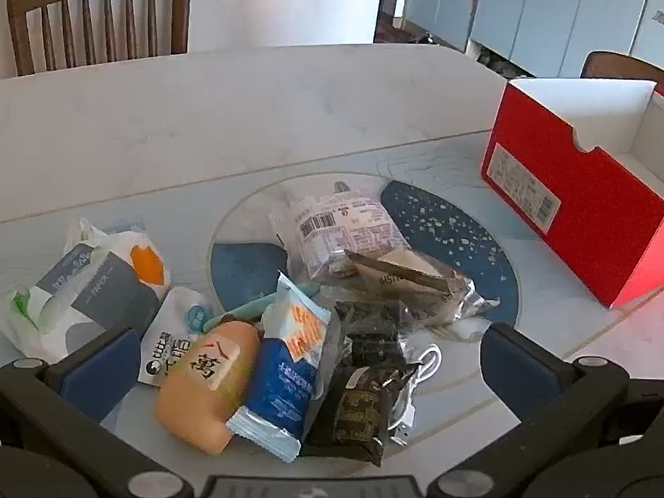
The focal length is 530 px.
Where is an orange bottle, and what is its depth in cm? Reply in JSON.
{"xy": [208, 386], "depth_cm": 24.7}
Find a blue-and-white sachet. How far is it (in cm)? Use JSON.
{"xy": [285, 369], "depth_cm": 27.0}
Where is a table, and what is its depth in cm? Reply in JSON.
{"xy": [140, 133], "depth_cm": 53.2}
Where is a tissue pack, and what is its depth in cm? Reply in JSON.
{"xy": [84, 291], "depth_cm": 29.8}
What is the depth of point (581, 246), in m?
0.414
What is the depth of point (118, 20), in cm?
118.5
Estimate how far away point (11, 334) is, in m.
0.281
